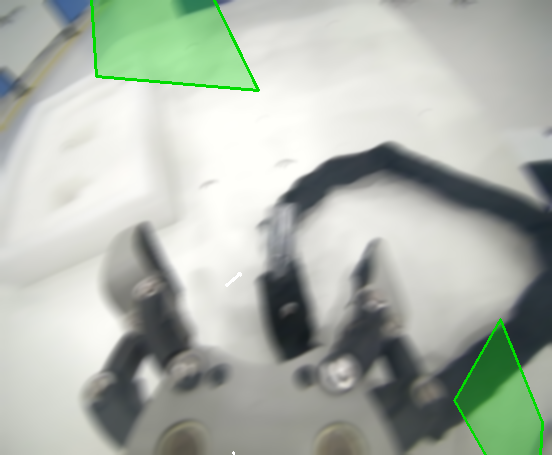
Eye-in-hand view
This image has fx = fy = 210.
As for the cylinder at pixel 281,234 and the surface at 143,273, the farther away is the cylinder at pixel 281,234.
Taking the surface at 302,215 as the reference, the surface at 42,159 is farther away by 67 millimeters.
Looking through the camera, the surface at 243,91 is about 270 millimeters away.
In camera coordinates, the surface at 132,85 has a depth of 272 millimeters.
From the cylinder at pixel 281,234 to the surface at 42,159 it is 329 millimeters.
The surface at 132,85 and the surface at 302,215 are 303 millimeters apart.
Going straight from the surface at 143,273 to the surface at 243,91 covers 276 millimeters.
